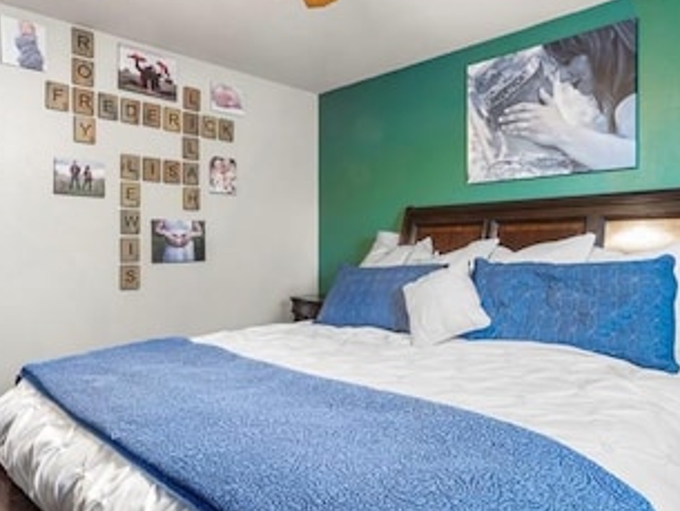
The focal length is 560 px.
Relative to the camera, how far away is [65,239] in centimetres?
334

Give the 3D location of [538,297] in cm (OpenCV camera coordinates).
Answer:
(83, 18, 226)

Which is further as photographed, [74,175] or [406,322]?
[74,175]

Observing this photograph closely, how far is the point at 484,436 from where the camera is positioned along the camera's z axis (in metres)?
1.13

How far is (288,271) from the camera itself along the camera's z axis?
4406mm

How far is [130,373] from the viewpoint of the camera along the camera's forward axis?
1.84 m

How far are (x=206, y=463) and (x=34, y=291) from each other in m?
2.59

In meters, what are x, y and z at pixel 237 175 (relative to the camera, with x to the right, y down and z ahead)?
(-0.71, -0.57, 4.08)

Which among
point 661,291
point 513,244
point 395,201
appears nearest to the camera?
point 661,291

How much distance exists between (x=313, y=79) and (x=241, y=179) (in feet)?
3.00

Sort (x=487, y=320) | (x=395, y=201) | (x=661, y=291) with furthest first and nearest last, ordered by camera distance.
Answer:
(x=395, y=201) > (x=487, y=320) > (x=661, y=291)

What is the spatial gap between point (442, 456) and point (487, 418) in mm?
260

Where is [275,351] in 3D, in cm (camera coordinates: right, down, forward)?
(-25, 39, 228)

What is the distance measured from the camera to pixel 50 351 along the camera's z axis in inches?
129

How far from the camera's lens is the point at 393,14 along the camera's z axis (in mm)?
3051

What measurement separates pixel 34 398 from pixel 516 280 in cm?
184

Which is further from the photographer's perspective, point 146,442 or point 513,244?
point 513,244

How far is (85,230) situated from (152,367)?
1764 millimetres

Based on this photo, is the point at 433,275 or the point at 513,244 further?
the point at 513,244

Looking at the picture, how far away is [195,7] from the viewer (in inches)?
120

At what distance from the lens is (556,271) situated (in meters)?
2.28

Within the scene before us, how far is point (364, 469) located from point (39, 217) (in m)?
2.88

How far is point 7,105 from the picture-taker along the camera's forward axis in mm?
3134
